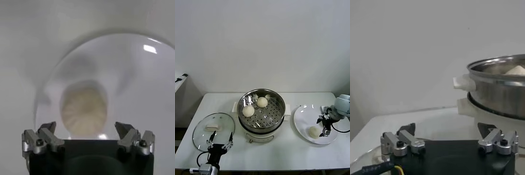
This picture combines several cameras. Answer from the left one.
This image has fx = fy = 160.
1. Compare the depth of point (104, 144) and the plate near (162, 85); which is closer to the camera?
point (104, 144)
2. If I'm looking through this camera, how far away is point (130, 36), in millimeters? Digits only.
268
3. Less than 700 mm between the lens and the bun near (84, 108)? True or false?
true
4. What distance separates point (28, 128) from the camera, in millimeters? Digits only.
269
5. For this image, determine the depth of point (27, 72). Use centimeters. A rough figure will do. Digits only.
28
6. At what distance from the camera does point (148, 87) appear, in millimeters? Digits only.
293
